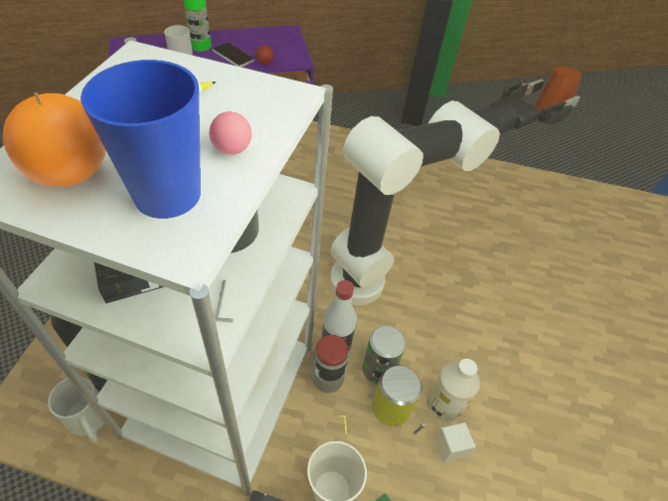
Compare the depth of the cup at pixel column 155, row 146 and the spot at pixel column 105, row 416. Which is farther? spot at pixel column 105, row 416
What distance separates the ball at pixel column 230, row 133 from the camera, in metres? 0.445
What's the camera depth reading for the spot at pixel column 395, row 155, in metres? 0.788
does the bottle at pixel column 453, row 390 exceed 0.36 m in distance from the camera Yes
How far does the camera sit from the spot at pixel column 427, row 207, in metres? 1.305
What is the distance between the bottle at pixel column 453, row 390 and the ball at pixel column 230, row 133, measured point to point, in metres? 0.616
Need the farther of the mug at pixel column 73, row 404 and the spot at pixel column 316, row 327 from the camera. spot at pixel column 316, row 327
